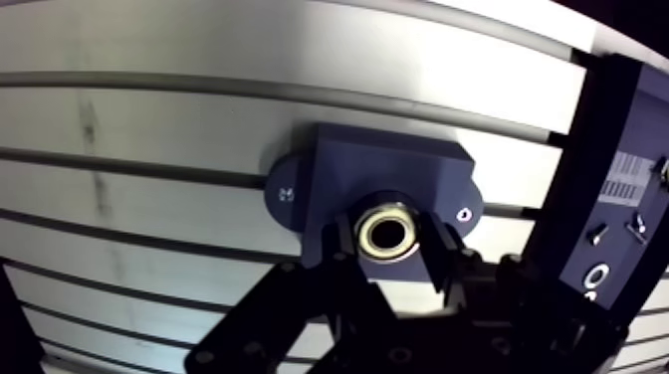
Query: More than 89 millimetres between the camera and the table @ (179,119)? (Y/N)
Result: Y
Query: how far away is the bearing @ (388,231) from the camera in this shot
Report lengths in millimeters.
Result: About 178 millimetres
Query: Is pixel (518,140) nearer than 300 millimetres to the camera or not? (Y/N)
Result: Y
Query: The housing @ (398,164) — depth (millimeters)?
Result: About 169 millimetres
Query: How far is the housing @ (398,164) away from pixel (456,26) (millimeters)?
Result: About 74 millimetres
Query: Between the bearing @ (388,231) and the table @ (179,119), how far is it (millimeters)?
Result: About 117 millimetres
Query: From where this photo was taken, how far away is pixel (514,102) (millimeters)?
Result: About 178 millimetres
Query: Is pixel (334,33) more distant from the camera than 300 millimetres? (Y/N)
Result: N
